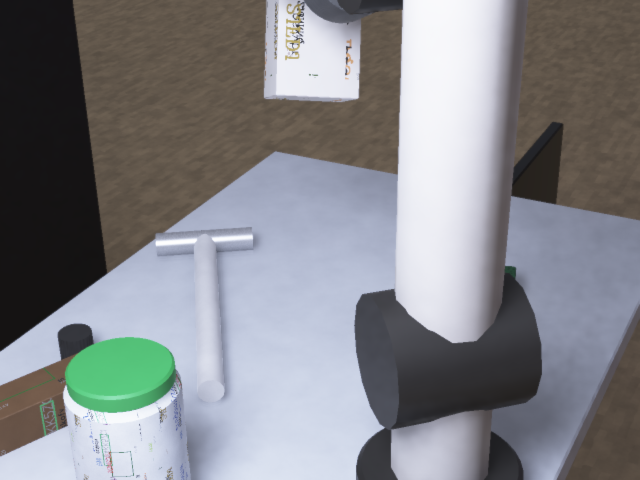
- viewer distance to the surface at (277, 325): 1.09 meters
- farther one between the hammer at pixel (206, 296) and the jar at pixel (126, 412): the hammer
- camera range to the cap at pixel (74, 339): 1.02 meters
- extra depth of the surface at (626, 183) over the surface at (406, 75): 2.60 meters
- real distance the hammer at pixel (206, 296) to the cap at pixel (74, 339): 0.14 meters
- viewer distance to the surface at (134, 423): 0.77 meters
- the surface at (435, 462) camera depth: 0.80 meters
